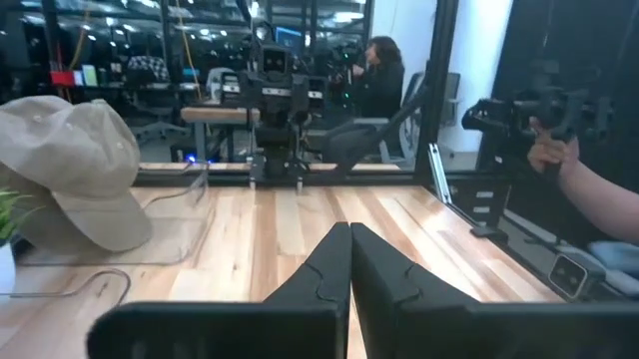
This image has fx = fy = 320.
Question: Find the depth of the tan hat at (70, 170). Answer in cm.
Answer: 38.5

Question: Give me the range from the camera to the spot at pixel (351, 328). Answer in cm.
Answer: 35.1

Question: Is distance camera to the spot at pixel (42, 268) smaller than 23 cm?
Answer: no

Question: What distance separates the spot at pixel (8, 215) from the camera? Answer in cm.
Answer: 35.0

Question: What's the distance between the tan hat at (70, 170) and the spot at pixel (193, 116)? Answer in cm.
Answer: 170.3

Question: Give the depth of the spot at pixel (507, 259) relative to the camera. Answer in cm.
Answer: 49.8

